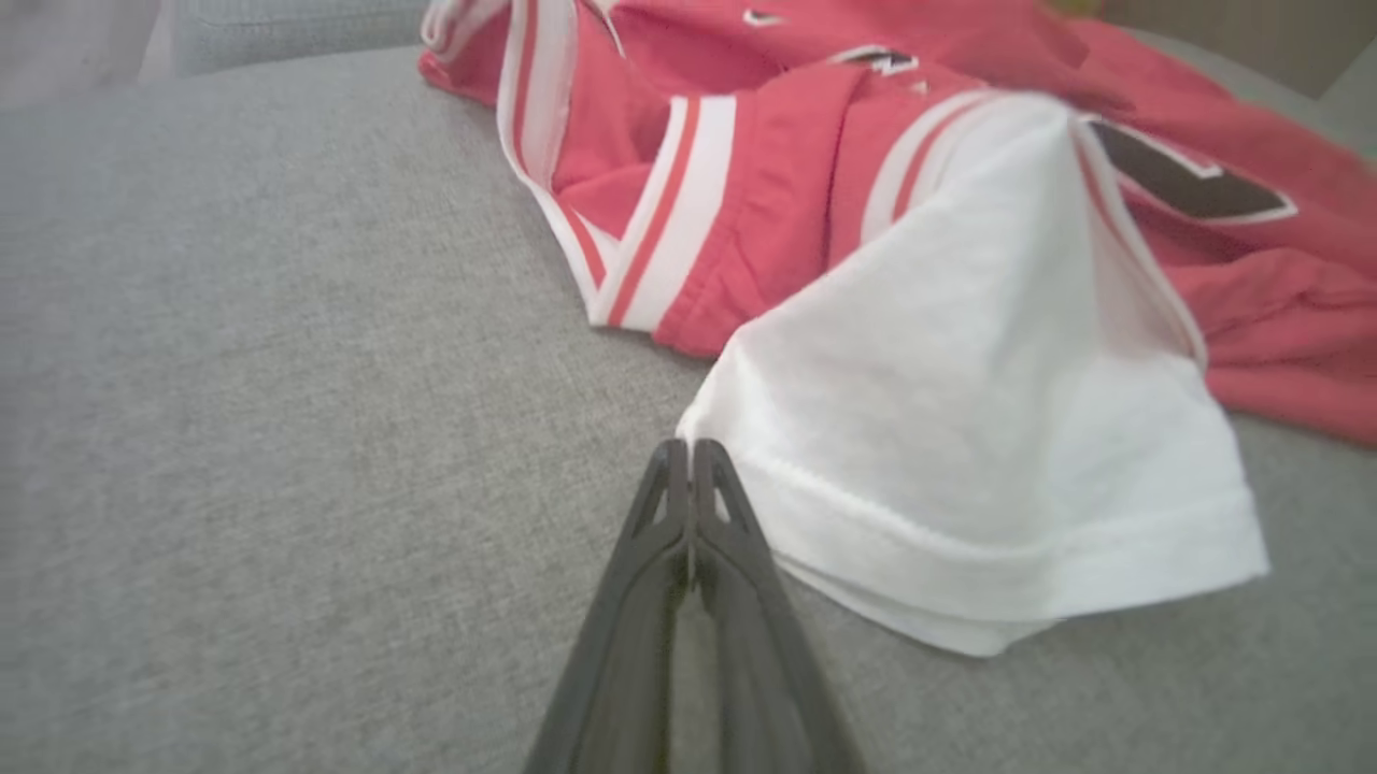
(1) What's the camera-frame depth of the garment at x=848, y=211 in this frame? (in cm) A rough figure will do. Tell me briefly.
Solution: The garment at x=848, y=211 sits 10 cm from the camera.
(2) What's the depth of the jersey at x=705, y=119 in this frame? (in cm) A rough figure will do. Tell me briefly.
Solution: The jersey at x=705, y=119 sits 13 cm from the camera.
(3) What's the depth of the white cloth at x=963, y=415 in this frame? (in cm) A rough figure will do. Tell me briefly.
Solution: The white cloth at x=963, y=415 sits 9 cm from the camera.
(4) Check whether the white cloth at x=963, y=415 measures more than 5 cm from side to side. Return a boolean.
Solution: True
